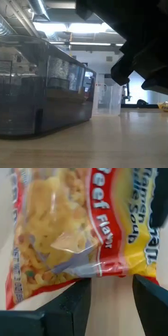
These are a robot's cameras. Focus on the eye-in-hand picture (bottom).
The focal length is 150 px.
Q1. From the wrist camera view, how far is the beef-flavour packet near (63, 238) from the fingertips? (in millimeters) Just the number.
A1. 47

